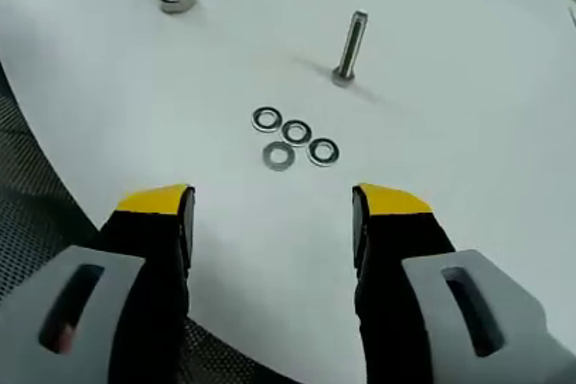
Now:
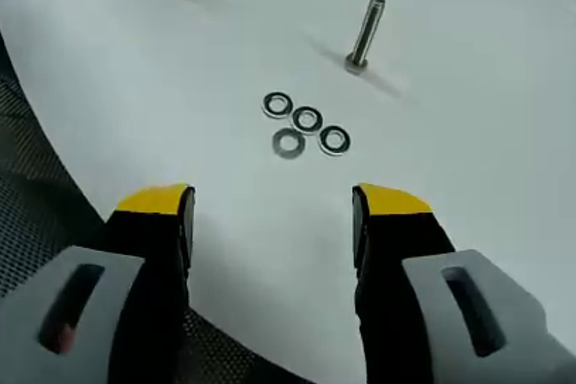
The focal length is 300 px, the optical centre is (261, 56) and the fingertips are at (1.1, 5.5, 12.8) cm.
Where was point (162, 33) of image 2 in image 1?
[152, 52]
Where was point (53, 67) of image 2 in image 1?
[48, 85]
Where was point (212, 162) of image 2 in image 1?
[206, 171]
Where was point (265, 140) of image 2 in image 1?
[255, 153]
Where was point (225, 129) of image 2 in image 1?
[217, 143]
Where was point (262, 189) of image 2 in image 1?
[255, 199]
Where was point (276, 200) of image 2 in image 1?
[269, 209]
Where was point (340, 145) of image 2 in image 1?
[329, 156]
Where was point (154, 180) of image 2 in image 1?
[151, 185]
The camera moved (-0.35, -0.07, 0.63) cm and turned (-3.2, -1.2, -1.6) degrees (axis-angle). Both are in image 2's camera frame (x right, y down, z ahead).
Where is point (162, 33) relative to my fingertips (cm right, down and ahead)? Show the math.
Match in image 1: (152, 52)
Lens distortion: small
Corrected for the turn = (152, 52) rotated by (3.2, 1.2, 1.6) degrees = (159, 32)
Disparity in x = 159 - 162 = -3 px, too small to triangulate
Depth by eye: about 23.5 cm
Right of the camera: about -8.1 cm
Down from the camera: about -1.9 cm
Offset = (right, down, depth) - fingertips = (-8.1, -1.9, 23.5) - (1.1, 5.5, 12.8) = (-9.2, -7.4, 10.7) cm
Between the fingers? no
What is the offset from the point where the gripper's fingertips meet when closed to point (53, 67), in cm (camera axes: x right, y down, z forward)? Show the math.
Match in image 1: (48, 85)
Lens distortion: too large to triangulate
Depth by eye: about 21.0 cm
Right of the camera: about -17.7 cm
Down from the camera: about 0.9 cm
Offset = (right, down, depth) - fingertips = (-17.7, 0.9, 21.0) - (1.1, 5.5, 12.8) = (-18.8, -4.6, 8.2) cm
Between the fingers? no
